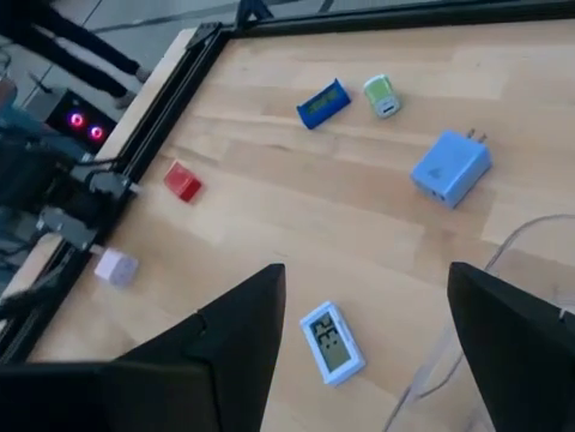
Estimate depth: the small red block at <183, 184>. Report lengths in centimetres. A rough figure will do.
Estimated at 53 cm.
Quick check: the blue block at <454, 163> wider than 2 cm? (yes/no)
Yes
